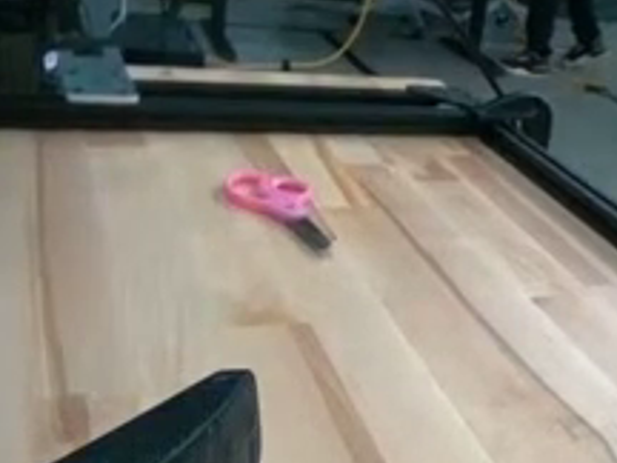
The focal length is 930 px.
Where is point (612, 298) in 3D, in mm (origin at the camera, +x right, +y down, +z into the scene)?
(180, 40, 527)

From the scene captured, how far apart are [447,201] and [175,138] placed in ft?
0.689

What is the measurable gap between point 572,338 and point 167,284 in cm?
21.5

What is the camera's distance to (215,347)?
44.7cm

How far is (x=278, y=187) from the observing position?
634mm

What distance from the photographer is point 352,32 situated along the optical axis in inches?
165.34

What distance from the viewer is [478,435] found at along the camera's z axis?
1.289 ft

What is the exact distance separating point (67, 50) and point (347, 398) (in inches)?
18.33

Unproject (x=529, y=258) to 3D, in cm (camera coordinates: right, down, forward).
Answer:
(14.0, 1.7, 57.0)

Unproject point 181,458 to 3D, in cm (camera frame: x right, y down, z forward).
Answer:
(-1.1, 2.0, 8.4)

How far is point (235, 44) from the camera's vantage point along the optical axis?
148.81 inches

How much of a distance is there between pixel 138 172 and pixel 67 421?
0.928ft

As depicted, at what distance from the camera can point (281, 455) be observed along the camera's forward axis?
14.74 inches

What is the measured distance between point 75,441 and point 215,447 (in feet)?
0.992

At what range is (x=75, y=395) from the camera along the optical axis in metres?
0.405

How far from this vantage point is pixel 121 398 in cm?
40.4

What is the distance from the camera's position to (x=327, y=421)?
396mm
